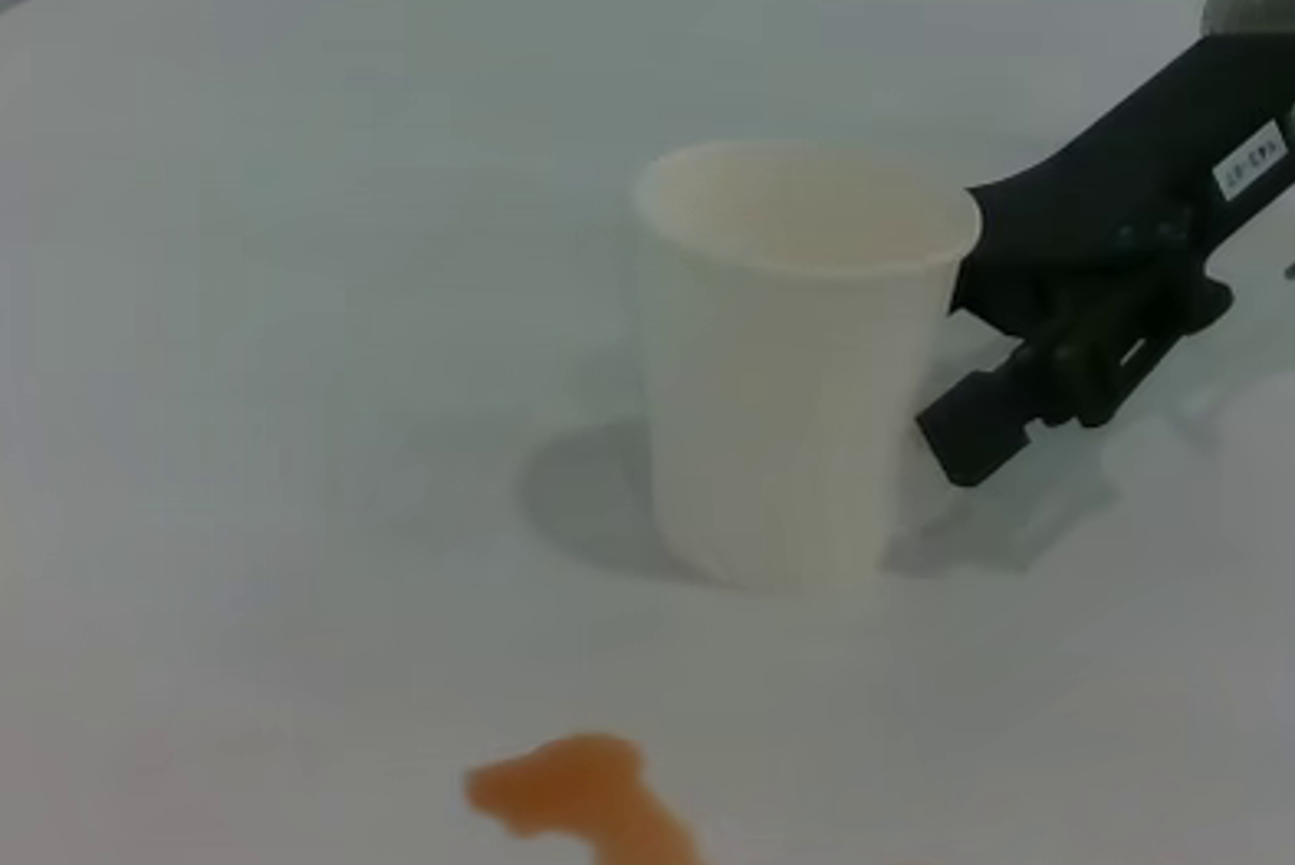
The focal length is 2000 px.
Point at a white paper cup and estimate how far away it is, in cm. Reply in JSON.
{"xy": [793, 317], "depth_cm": 38.8}
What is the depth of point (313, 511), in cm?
44.7
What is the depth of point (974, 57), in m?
0.759
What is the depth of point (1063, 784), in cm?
37.6
